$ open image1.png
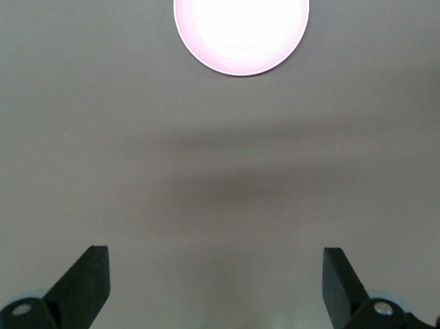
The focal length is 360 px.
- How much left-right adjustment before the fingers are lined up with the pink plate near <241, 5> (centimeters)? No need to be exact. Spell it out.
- Right by one centimetre.
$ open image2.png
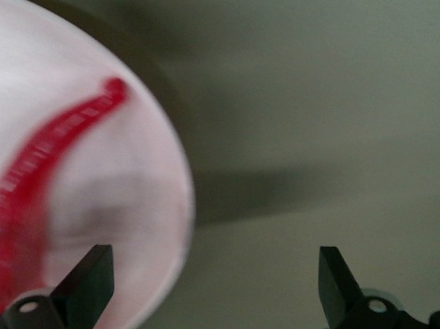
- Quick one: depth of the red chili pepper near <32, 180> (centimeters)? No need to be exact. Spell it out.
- Seventeen centimetres.
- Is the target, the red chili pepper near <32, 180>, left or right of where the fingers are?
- Left.
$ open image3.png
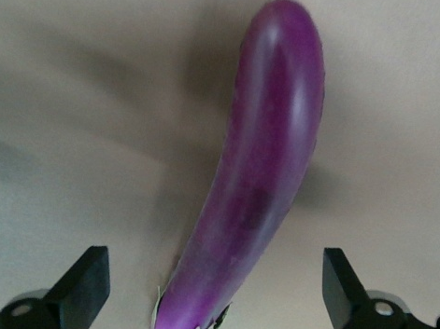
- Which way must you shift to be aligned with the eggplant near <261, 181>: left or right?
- Right.
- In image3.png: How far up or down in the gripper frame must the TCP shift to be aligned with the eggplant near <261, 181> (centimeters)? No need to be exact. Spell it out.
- Up by four centimetres.
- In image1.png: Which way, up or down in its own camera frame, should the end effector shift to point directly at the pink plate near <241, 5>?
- Up.
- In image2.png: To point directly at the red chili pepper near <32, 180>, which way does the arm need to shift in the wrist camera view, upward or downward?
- Up.
